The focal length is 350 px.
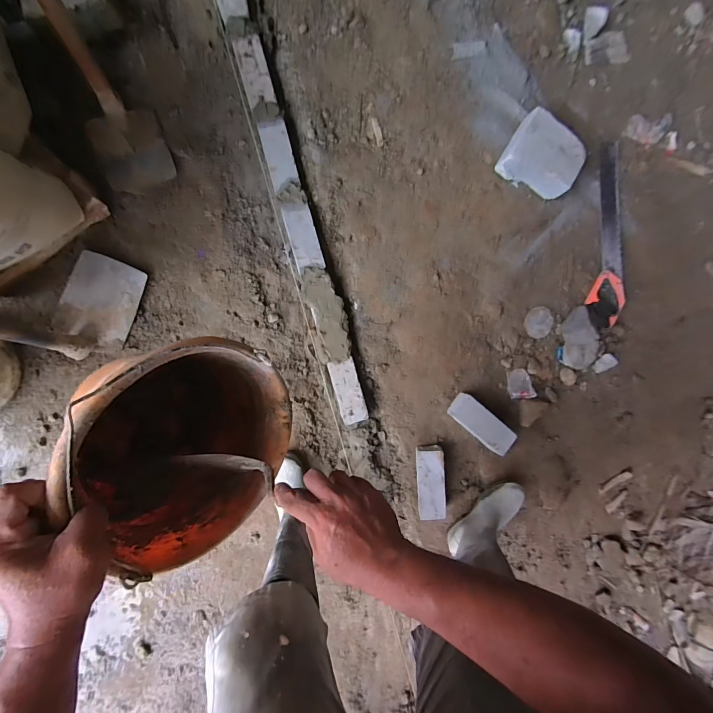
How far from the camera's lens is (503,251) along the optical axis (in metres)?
1.03

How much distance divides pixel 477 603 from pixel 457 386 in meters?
0.77

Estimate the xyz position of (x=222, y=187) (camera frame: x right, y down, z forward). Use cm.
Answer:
(-37.3, -47.0, 96.6)

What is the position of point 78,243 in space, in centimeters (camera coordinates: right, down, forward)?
(-70.5, -28.8, 88.2)

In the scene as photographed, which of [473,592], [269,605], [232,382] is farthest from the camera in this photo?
[269,605]

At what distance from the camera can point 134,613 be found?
945 mm

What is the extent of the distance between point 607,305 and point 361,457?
0.89 meters

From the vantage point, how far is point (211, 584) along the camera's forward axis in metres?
0.98

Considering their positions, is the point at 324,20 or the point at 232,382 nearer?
the point at 232,382

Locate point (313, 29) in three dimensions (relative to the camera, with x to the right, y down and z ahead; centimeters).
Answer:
(-11.6, -88.3, 93.7)

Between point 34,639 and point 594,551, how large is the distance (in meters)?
1.39

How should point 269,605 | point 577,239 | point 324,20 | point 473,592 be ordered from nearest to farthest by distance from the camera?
point 473,592
point 269,605
point 324,20
point 577,239

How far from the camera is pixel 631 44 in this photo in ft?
3.56

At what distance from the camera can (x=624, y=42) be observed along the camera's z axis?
107.4cm

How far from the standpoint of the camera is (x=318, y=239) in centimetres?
96.5

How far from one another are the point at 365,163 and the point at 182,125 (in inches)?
19.71

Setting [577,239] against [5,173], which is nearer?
[5,173]

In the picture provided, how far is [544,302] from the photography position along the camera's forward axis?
1.07 meters

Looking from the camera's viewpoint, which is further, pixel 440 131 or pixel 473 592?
pixel 440 131

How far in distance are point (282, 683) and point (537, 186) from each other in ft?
4.06

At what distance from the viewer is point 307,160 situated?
0.98 metres

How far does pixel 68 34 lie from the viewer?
665 mm

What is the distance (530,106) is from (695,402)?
42.92 inches
